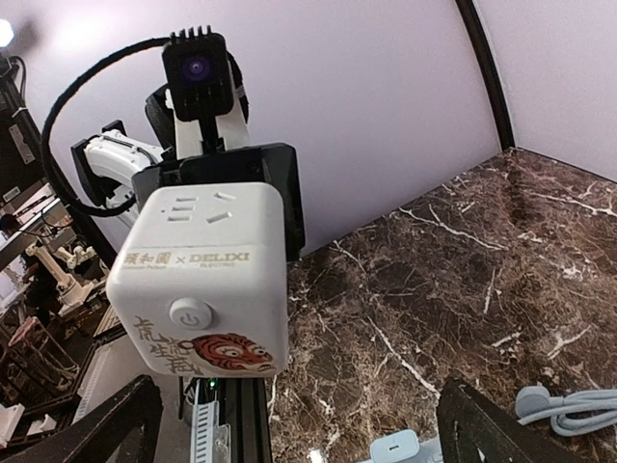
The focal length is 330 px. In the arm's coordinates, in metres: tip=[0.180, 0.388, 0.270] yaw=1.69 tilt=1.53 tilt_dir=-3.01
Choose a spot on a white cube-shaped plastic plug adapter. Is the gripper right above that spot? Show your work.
White cube-shaped plastic plug adapter: at (198, 277)
Spot straight below the gripper: below the image
Gap right in the image ≈ -0.009 m
Gap up in the image ≈ 0.013 m
Image right, in the arm's axes = (cos(yaw), sin(yaw)) = (cos(1.69), sin(1.69)) = (-0.119, 0.993)
Image up, in the arm's axes = (-sin(yaw), cos(yaw)) = (-0.993, -0.119)
Move = gap right × image right + gap up × image up = -0.009 × (-0.119, 0.993) + 0.013 × (-0.993, -0.119) = (-0.012, -0.010) m
New position = tip + move = (0.180, 0.388) + (-0.012, -0.010) = (0.168, 0.378) m
Length of the move = √((-0.012)² + (-0.010)²) = 0.016 m
Lined up (within 0.02 m)? 0.016 < 0.02, so yes
